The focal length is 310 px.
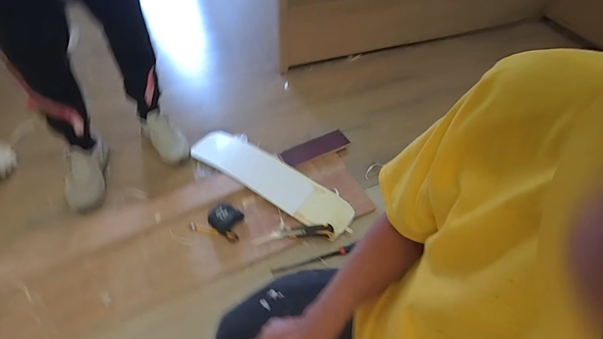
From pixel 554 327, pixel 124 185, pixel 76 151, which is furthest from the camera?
pixel 124 185

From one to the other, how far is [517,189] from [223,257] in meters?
0.75

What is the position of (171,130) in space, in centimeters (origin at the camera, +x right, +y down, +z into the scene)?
(-46.2, -13.8, 109.4)

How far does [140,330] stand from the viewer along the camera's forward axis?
0.73m

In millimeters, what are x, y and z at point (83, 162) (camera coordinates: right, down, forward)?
(-656, -20, 930)

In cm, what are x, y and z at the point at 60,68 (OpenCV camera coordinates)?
(-61.8, -26.0, 79.3)

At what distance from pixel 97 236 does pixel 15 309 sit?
0.710 feet

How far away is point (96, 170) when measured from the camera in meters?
0.95

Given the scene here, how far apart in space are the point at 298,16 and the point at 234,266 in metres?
1.07

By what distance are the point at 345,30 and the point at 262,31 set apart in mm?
387

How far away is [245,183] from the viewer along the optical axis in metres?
1.00

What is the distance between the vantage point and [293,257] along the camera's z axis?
86.0cm

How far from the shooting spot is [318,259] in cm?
85.9

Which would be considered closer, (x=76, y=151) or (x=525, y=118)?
(x=525, y=118)

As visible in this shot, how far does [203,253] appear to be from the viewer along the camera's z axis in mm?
837

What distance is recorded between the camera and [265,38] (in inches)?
55.68

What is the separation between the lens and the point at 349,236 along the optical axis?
0.90 m

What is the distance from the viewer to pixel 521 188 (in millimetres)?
209

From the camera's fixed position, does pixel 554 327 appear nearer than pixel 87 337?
Yes

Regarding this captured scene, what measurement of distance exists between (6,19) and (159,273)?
690mm

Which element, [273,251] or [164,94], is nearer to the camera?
[273,251]

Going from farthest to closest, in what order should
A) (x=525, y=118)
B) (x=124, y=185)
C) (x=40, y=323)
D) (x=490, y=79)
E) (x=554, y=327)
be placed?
(x=124, y=185) → (x=40, y=323) → (x=490, y=79) → (x=525, y=118) → (x=554, y=327)

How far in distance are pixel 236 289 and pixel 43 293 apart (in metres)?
0.46
